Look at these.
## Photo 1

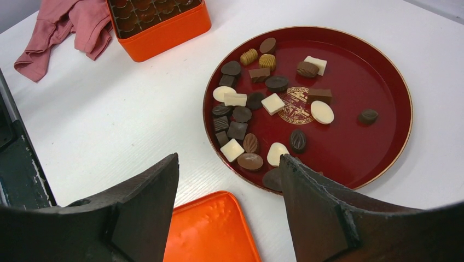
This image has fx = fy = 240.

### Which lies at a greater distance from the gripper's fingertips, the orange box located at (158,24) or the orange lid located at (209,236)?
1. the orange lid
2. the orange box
2. the orange box

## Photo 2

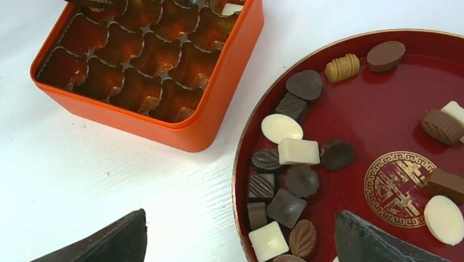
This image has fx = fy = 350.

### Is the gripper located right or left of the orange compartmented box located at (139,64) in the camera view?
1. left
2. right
2. right

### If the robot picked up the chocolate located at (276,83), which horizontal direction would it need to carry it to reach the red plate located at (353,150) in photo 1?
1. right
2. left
1. right

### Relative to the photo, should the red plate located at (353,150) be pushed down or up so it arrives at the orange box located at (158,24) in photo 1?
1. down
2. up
2. up

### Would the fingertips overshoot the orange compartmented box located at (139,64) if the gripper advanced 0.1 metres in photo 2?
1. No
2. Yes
1. No

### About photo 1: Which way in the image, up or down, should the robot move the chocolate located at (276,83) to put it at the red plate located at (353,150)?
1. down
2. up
1. down

